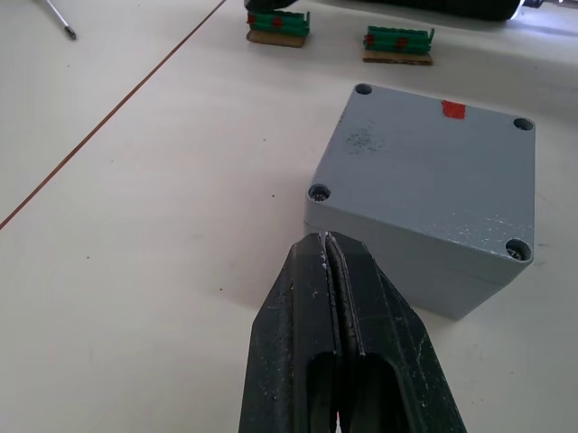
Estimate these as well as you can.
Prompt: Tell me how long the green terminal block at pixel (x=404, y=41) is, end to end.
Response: The physical length of the green terminal block at pixel (x=404, y=41) comes to roughly 4.7 centimeters.

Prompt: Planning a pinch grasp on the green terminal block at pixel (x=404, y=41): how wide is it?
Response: Measured across, the green terminal block at pixel (x=404, y=41) comes to 1.6 centimeters.

